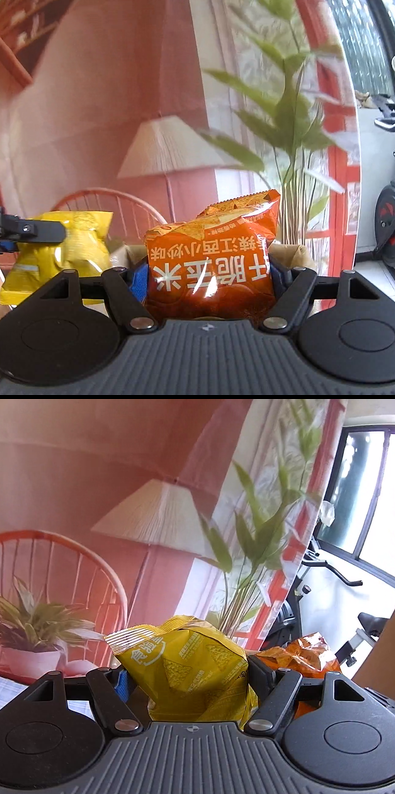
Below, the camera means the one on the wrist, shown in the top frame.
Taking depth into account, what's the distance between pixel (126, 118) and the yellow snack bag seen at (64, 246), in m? Estimated: 0.367 m.
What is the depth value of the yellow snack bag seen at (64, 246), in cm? Depth: 17.4 cm.
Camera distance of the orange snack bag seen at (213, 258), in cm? 10.7 cm, roughly.
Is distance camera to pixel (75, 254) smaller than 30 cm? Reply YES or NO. YES
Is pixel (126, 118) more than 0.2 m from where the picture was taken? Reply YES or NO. YES
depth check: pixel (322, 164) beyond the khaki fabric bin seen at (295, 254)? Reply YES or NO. YES
